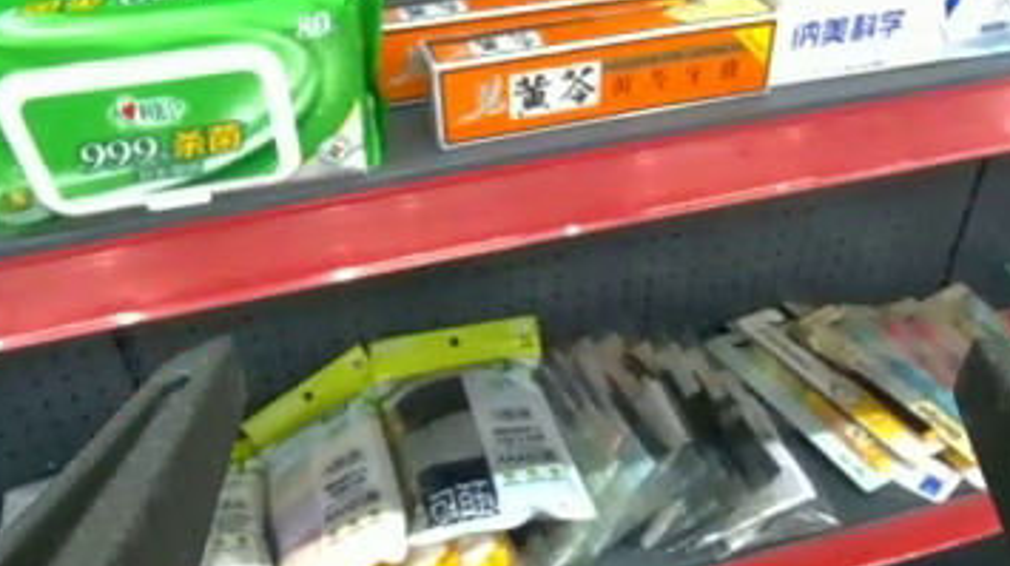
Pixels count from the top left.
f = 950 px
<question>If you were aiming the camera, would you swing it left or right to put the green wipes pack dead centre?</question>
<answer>left</answer>
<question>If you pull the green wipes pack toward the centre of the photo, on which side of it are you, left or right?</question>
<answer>right</answer>
